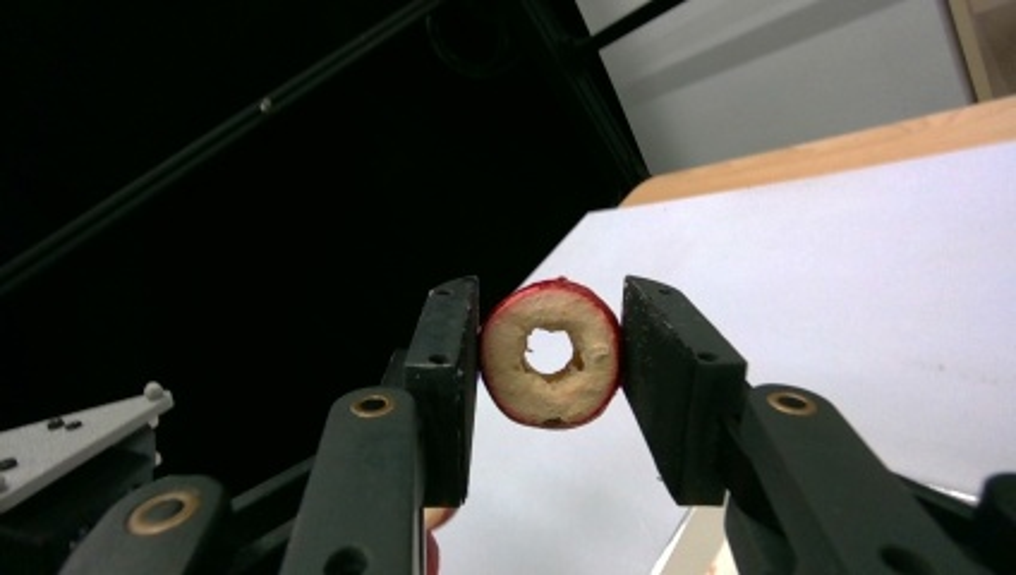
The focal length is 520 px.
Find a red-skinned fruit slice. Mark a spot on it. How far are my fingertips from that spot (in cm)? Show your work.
Where the fingertips would meet: pixel (548, 317), depth ≈ 11.2 cm
Red-skinned fruit slice: pixel (554, 401), depth ≈ 8.3 cm
Forward = object depth - fingertip depth = 8.3 - 11.2 = -2.9 cm
Right of the fingertips ≈ -0.1 cm
Down from the fingertips ≈ 1.2 cm
Straight-line distance = √(forward² + right² + down²) = √((-2.9)² + (-0.1)² + 1.2²) = 3.1 cm
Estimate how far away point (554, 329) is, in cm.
8.5
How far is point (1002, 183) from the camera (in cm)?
27.4
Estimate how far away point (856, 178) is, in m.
0.354
